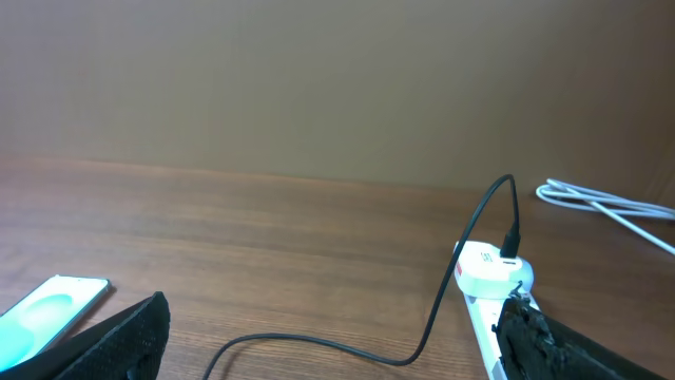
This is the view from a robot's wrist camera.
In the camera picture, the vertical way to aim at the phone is down.
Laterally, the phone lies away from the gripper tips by 10.6 inches to the left.
